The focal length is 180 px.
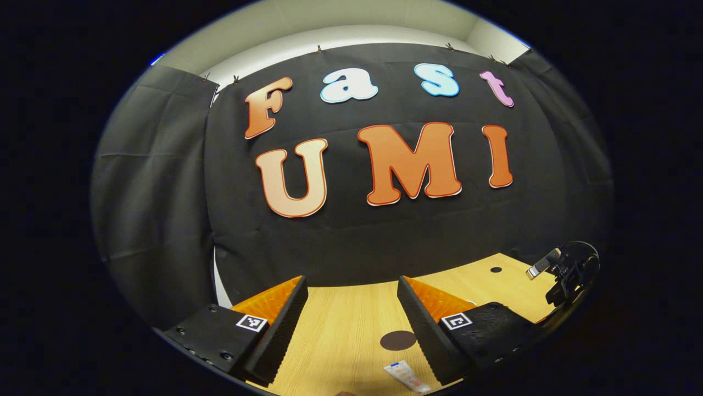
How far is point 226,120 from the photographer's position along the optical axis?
83.1 cm

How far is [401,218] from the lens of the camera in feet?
2.584

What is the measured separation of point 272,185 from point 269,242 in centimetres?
34.6

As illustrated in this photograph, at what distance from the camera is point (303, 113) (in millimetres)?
786

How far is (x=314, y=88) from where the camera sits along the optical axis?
2.530 ft

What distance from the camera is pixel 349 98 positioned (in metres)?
0.764

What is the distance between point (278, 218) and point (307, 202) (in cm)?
18.7

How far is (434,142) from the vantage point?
73.0 cm

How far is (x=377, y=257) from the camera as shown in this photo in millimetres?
815

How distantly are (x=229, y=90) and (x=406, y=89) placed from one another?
125.5 cm

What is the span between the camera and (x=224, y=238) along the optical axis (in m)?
0.824

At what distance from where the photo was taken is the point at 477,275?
1.886 feet

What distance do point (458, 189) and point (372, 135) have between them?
0.509 meters

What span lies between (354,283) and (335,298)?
22.0 centimetres

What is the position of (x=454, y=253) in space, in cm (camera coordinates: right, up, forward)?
(54.3, -31.8, 76.6)

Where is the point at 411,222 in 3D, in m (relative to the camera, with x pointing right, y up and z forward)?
(0.283, -0.118, 0.783)

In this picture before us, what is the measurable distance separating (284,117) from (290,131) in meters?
0.115

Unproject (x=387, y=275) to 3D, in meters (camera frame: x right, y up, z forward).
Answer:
(0.189, -0.438, 0.817)
